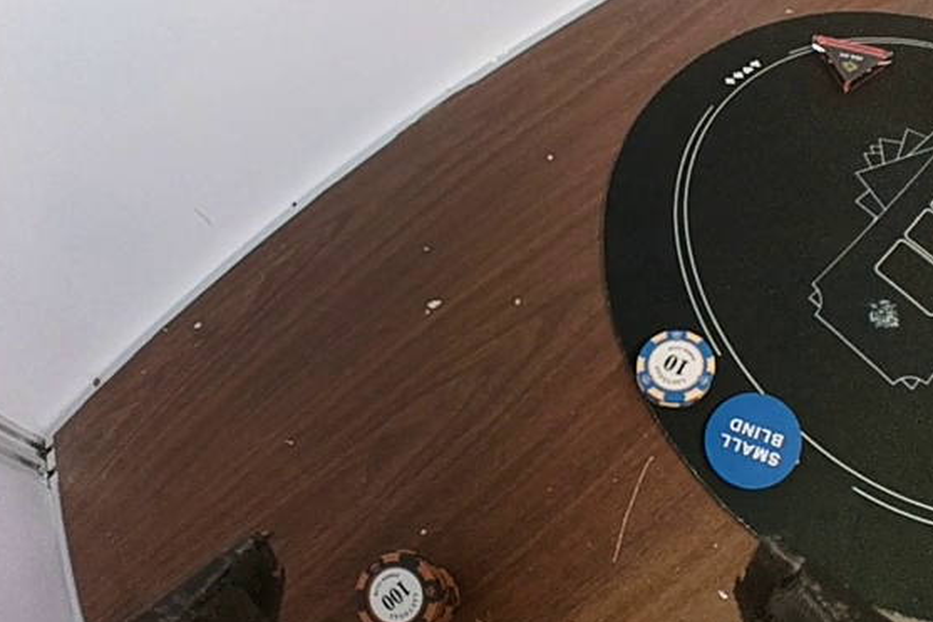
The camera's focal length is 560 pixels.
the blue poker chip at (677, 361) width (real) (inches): 1.6
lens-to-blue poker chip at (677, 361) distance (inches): 10.8
